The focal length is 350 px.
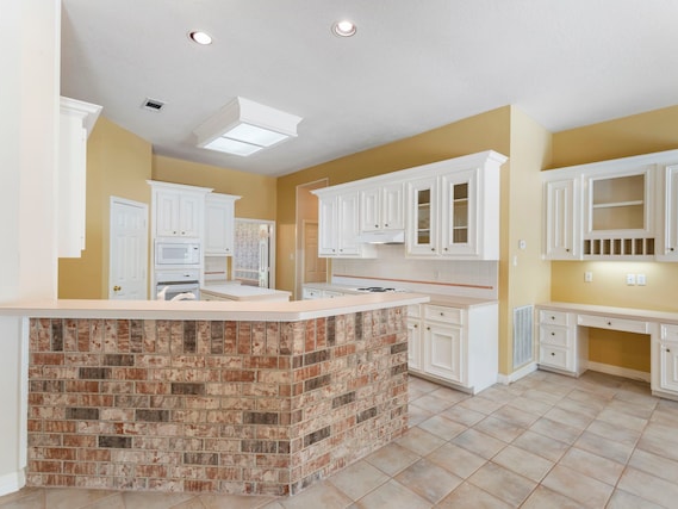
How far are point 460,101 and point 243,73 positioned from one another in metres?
2.11

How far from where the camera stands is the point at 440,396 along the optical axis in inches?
129

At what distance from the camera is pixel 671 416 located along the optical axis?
280 cm

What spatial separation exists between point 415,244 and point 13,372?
11.1ft

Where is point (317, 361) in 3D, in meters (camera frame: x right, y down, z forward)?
(-0.12, 0.61, 2.00)

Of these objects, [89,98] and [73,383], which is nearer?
[73,383]

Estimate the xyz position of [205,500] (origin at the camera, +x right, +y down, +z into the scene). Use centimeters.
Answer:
(-70, 129, 187)

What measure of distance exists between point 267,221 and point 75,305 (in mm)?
5263

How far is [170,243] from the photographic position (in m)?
5.23

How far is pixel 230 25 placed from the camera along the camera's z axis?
2.42 meters

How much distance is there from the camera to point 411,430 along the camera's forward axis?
2.60 meters

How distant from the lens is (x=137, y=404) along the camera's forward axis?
1.92m

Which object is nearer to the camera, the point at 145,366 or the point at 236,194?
the point at 145,366

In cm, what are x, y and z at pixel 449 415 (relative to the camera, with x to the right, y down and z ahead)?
(93, 135, 288)

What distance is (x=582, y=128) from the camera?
400cm

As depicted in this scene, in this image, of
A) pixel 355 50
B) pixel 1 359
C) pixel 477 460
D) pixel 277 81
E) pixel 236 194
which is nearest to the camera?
pixel 1 359

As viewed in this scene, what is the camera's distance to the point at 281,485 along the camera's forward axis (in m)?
1.91

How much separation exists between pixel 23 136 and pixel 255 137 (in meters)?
2.38

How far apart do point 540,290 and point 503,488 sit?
2.71 m

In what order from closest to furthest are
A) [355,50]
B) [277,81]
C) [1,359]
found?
[1,359] → [355,50] → [277,81]

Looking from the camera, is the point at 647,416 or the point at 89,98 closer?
the point at 647,416

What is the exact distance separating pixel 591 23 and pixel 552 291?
3.00 meters

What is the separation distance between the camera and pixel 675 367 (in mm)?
3047
